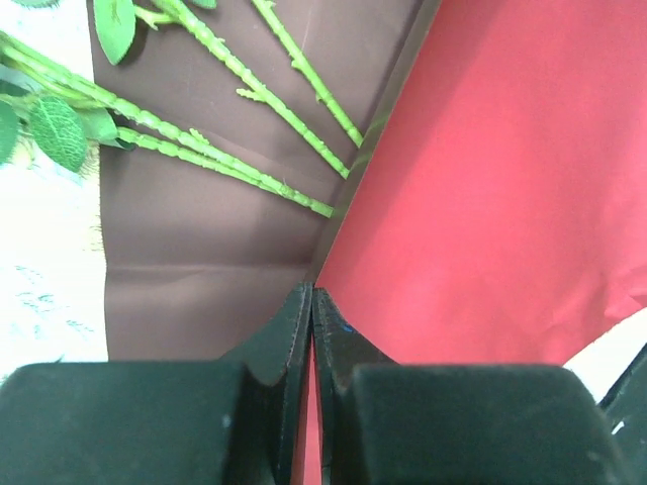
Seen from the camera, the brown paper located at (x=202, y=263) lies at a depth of 222 mm.
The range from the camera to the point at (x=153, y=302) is 227 mm.
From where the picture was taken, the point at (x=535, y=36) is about 188 mm away.
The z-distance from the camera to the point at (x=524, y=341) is 239 mm.
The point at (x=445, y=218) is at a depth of 208 mm.
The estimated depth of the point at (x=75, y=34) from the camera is 186 mm.
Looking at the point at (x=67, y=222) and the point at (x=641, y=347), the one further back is the point at (x=641, y=347).
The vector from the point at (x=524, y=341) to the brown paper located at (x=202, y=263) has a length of 197 mm.
